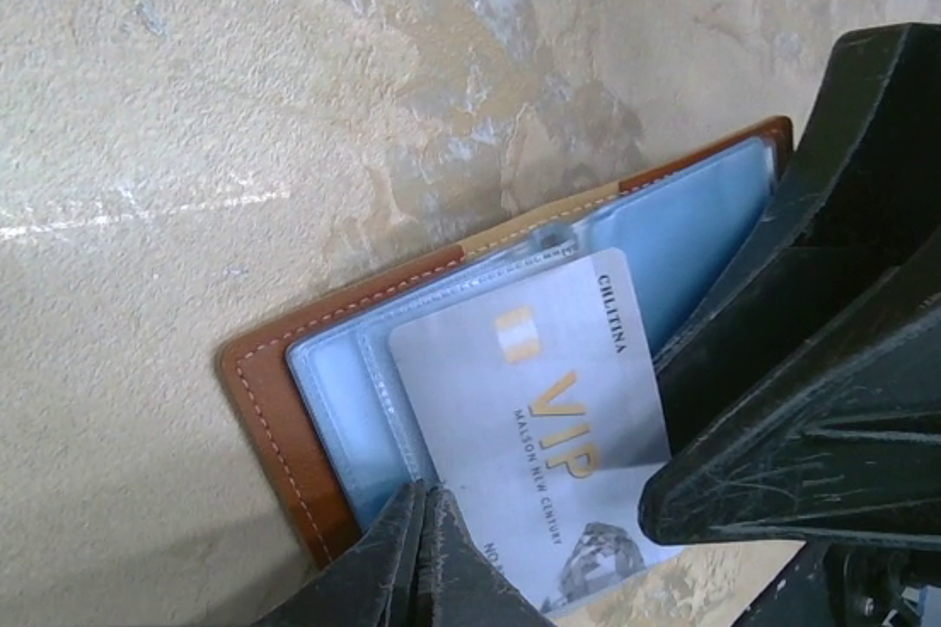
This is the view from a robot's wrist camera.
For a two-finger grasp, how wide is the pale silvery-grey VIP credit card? about 5.2 cm
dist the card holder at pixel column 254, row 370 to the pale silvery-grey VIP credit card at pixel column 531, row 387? about 5.8 cm
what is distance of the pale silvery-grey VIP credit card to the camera about 14.6 cm
